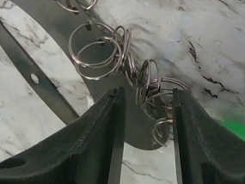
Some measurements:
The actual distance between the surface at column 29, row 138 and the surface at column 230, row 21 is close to 0.18 m.
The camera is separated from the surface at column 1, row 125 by 0.28 m.
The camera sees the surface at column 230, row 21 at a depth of 0.13 m.
